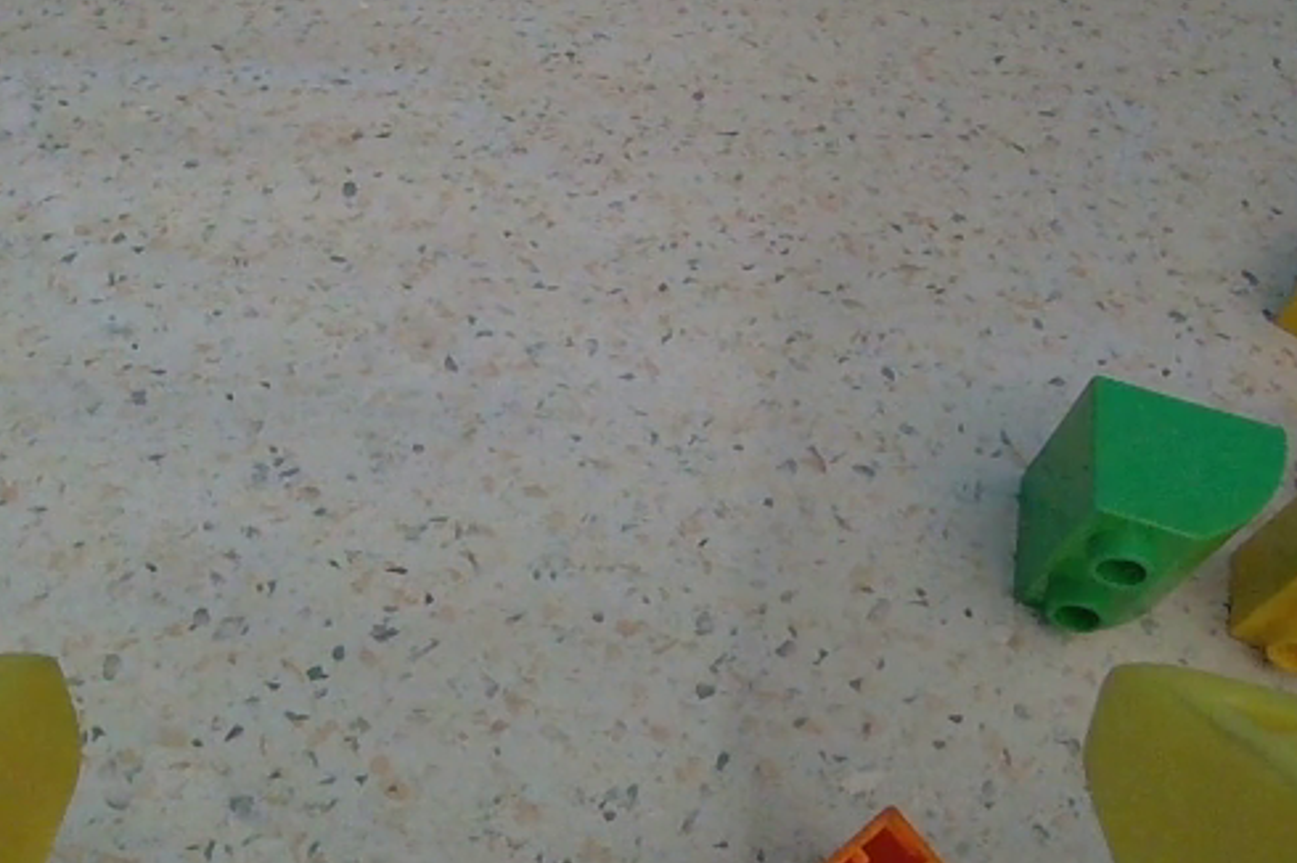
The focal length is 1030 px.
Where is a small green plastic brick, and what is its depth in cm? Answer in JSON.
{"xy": [1142, 483], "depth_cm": 15.9}
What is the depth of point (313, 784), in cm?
15.3
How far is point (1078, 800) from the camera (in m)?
0.158
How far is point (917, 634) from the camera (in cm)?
17.5
